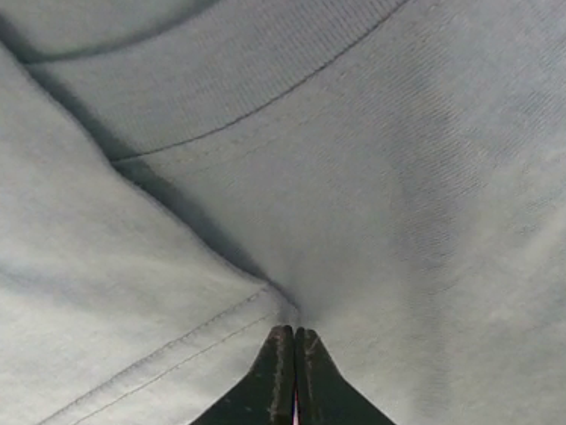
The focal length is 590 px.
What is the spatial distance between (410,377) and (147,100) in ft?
0.326

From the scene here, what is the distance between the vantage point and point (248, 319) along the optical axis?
0.153m

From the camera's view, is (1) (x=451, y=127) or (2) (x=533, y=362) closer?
(1) (x=451, y=127)

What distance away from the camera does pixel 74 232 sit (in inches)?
5.68

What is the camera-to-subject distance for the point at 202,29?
0.114 meters

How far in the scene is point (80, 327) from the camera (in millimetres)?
163

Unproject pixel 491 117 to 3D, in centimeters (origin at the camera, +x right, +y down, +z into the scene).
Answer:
(4.1, -1.9, 11.7)

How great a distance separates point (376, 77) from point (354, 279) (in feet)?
0.164

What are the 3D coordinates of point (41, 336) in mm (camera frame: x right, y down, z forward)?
(-69, 35, 167)

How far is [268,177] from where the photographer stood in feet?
0.426

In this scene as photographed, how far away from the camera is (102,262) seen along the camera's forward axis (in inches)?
5.86

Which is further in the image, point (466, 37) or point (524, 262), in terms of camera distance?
point (524, 262)

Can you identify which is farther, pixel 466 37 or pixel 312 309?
pixel 312 309

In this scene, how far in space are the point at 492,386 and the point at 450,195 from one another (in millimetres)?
64

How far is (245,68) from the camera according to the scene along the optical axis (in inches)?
4.60

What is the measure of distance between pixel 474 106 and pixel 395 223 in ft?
0.101

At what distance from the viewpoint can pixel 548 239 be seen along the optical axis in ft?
0.425
